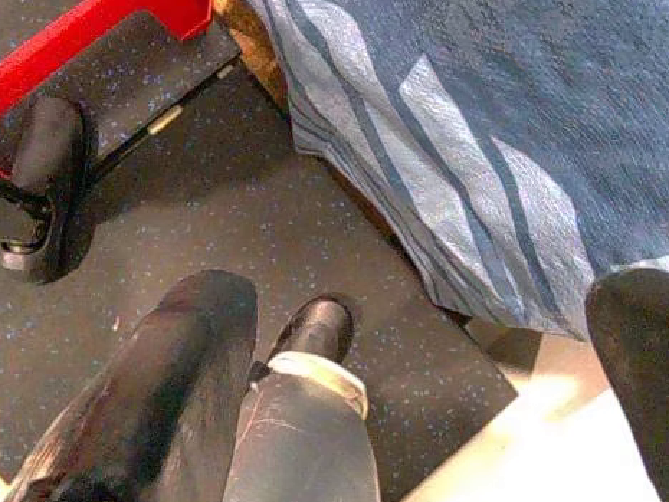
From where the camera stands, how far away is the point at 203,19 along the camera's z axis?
0.598m

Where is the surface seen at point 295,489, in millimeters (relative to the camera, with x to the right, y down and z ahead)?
(-11, 66, 161)

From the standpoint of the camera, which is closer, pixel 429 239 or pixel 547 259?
pixel 547 259

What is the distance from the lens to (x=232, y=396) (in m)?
0.086

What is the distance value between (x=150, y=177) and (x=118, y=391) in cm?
59.4

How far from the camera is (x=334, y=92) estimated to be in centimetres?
34.0

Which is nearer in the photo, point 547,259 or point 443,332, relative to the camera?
point 547,259

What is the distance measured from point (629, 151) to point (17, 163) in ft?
1.865

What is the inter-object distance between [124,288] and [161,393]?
606 mm

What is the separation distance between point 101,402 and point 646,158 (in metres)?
0.196

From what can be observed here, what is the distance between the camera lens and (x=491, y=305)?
419mm

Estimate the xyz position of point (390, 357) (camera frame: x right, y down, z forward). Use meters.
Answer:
(0.062, 0.117, 0.639)

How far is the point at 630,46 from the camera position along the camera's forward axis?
0.169m

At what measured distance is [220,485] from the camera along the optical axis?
0.268 ft

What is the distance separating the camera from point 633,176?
0.208 meters

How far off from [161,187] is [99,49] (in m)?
0.159

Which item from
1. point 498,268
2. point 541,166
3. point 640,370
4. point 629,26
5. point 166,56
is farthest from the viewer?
point 166,56

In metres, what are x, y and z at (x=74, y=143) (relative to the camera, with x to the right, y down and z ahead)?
(-0.268, -0.111, 0.591)

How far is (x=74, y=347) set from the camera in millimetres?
636

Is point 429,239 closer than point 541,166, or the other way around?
point 541,166

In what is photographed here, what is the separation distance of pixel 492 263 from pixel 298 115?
18.8cm

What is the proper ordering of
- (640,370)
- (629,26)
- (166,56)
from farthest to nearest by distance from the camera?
(166,56) > (629,26) > (640,370)

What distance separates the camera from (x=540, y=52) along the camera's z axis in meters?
0.197
